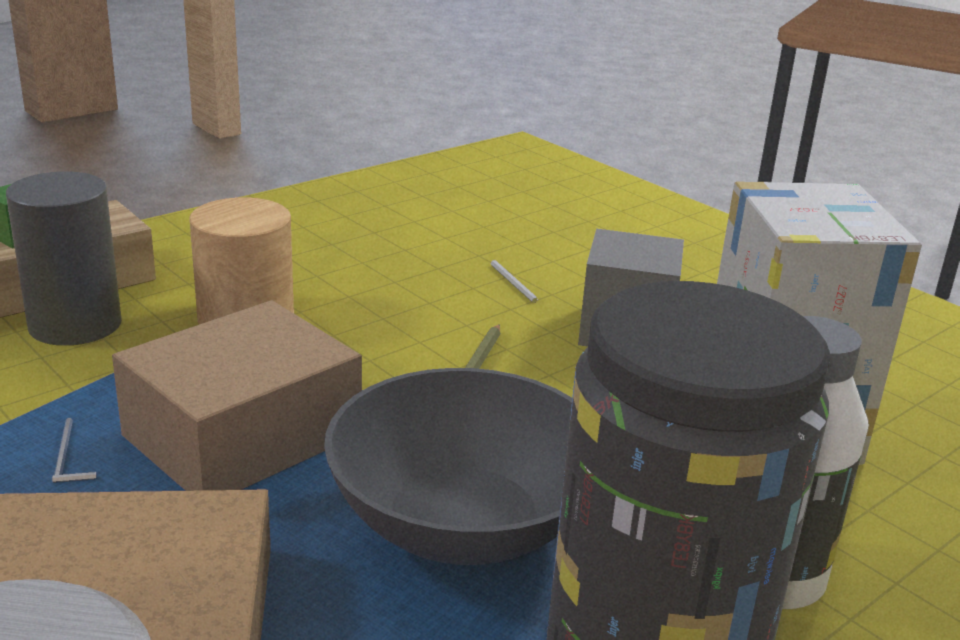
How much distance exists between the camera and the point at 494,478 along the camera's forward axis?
512 millimetres

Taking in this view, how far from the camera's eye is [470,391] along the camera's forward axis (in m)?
0.525

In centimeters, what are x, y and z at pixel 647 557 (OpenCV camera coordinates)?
(5.3, 7.5, 34.7)

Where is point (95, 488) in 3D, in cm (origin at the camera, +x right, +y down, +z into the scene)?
(-17.5, 7.7, 49.7)

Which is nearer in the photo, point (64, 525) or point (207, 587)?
point (207, 587)

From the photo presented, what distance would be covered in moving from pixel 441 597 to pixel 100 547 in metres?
0.135

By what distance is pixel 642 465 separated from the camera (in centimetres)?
33.4

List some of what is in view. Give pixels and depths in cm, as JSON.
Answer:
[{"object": "box", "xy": [234, 396], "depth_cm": 48.5}, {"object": "jar", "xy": [687, 465], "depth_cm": 32.7}]

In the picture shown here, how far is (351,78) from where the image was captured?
3.270m

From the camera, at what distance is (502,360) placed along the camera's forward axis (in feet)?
2.037

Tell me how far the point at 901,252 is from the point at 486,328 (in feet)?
0.816

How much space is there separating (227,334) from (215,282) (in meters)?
0.083

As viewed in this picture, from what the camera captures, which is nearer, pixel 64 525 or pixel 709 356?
pixel 709 356

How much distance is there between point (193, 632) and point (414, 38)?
3.532 meters

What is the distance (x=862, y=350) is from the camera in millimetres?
515

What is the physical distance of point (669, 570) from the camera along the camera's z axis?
1.136ft

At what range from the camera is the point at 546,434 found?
1.679 feet

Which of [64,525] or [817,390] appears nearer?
[817,390]
